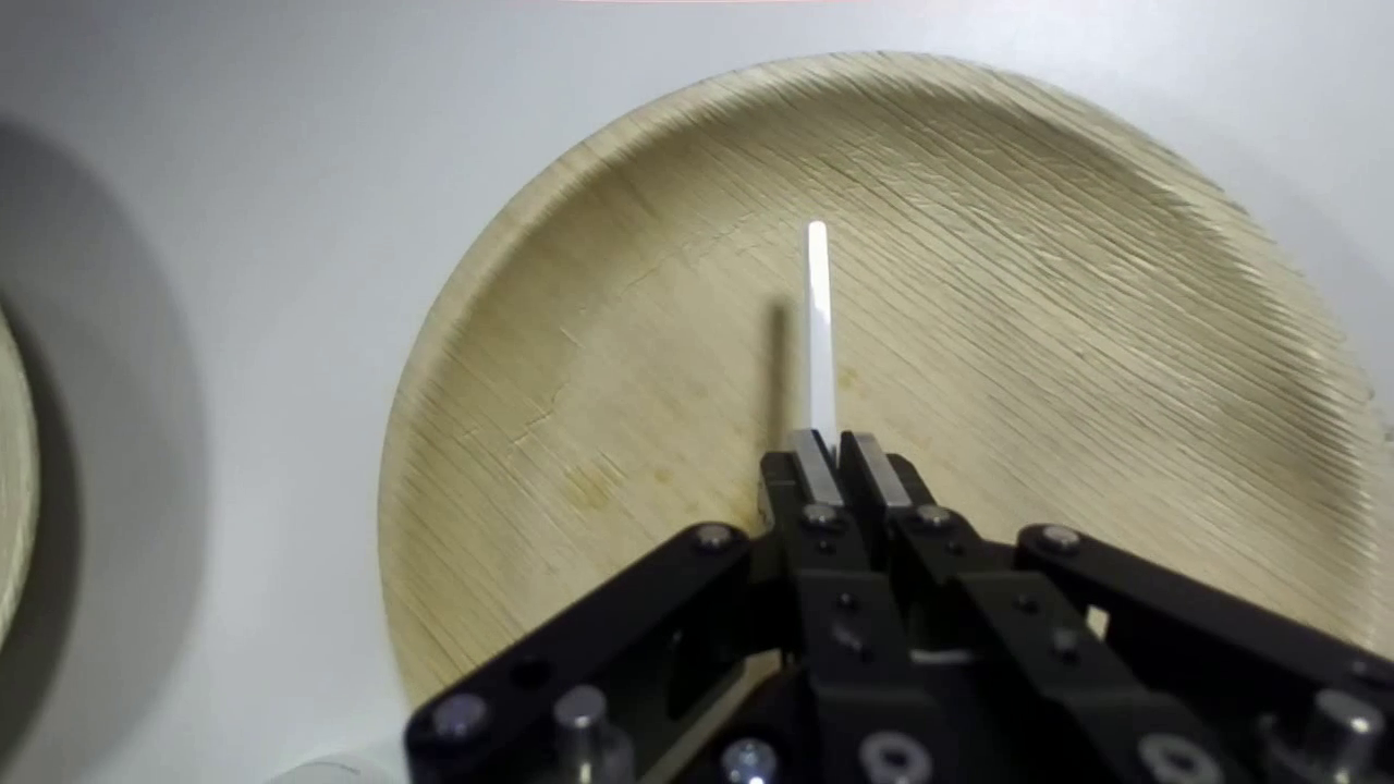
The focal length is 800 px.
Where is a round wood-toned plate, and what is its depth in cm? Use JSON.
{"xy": [1096, 363], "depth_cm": 20.8}
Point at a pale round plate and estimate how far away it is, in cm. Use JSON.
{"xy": [16, 406], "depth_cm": 23.9}
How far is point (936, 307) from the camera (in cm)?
21.4
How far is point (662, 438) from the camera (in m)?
0.223
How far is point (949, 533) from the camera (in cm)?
12.7
